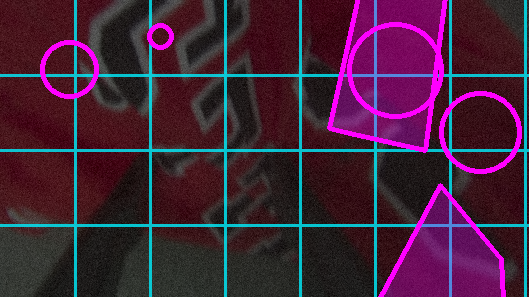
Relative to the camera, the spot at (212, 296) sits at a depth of 125 mm.
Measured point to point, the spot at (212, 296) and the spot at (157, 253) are 31 mm apart.
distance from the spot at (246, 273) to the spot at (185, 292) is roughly 31 mm
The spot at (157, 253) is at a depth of 126 mm.
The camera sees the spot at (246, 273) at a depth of 121 mm.
